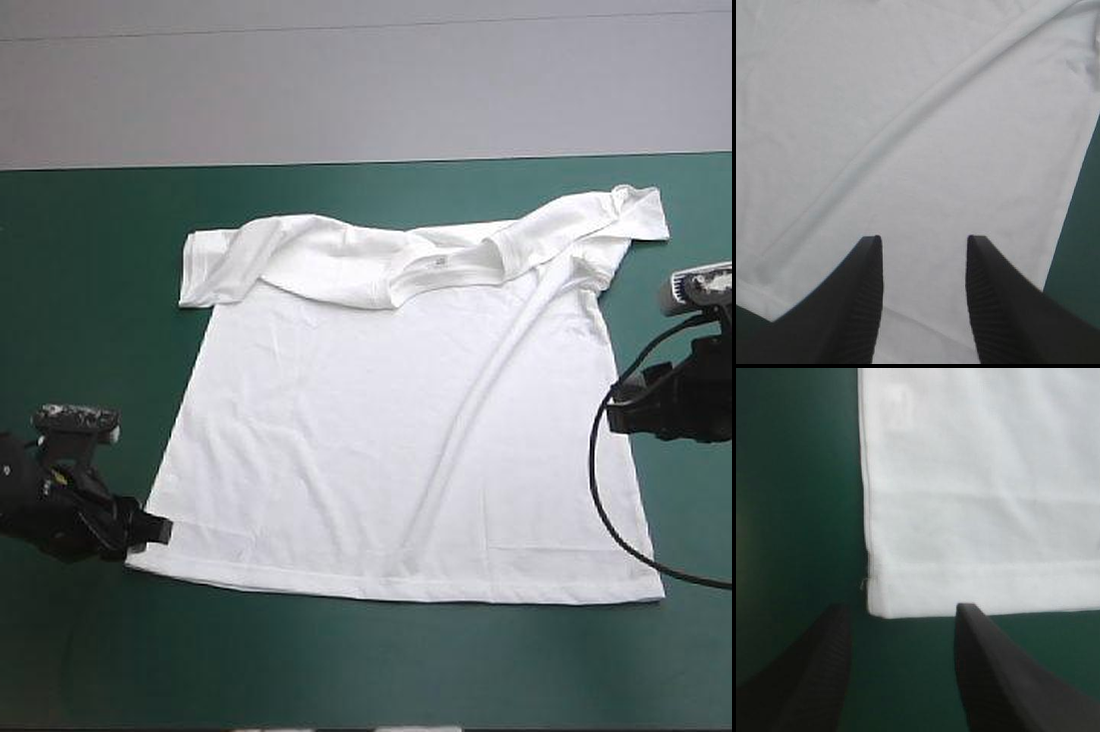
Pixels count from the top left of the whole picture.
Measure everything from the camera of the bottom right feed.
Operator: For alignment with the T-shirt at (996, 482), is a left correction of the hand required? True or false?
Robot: False
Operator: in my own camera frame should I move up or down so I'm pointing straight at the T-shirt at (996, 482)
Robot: Up
